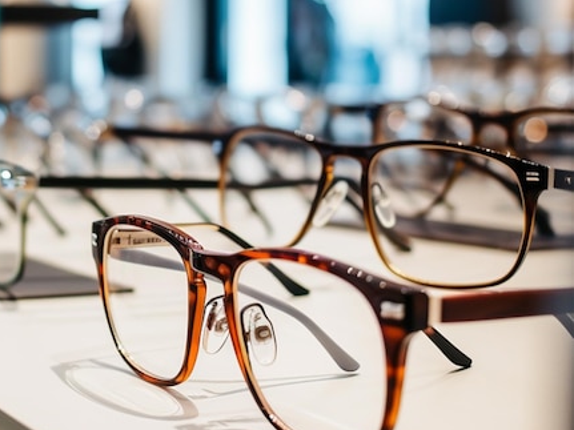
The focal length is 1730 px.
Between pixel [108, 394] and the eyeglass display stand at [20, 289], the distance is 11.9 centimetres.
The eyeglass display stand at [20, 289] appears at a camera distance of 57.1 centimetres.
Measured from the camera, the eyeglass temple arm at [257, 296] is 45.1 centimetres away.
